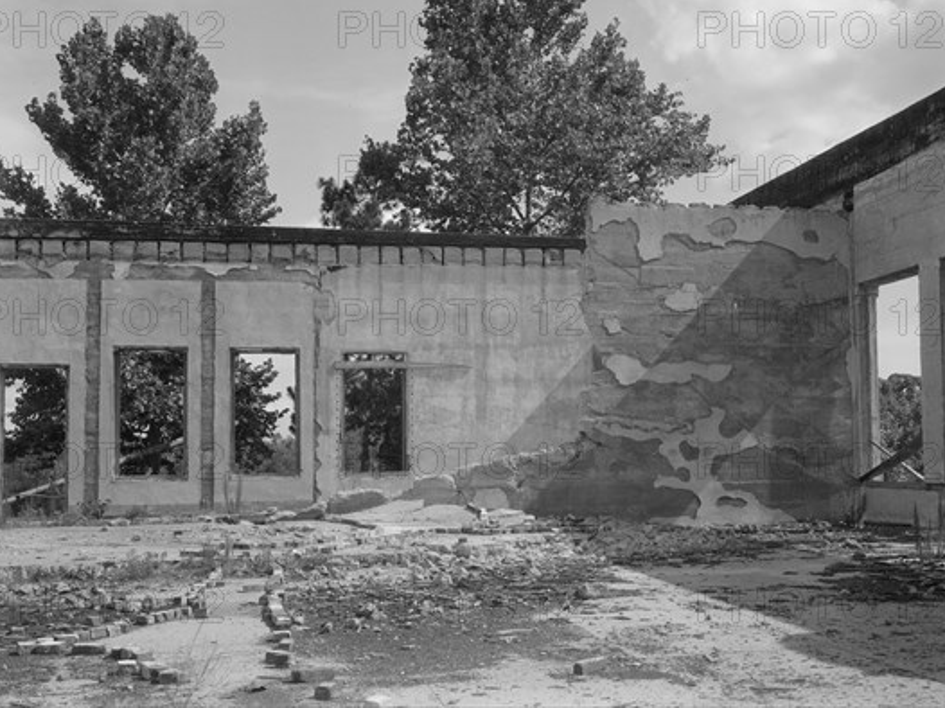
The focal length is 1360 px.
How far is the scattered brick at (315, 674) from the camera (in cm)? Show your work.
Edges: (290, 674), (335, 674)
Real span ≈ 22.2 cm
Span in pixels = 335 - 290 = 45 px
Distance = focal length · real span / span in pixels = 1360 · 22.2 / 45 = 670.9 cm
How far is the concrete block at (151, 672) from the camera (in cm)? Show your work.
Edges: (134, 667), (175, 678)
Real span ≈ 21.4 cm
Span in pixels = √((175 - 134)² + (678 - 667)²) = 42 px
Distance = focal length · real span / span in pixels = 1360 · 21.4 / 42 = 693.0 cm
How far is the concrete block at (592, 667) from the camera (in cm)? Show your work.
Edges: (572, 669), (609, 660)
Real span ≈ 19.8 cm
Span in pixels = √((609 - 572)² + (669 - 660)²) = 38 px
Distance = focal length · real span / span in pixels = 1360 · 19.8 / 38 = 708.6 cm
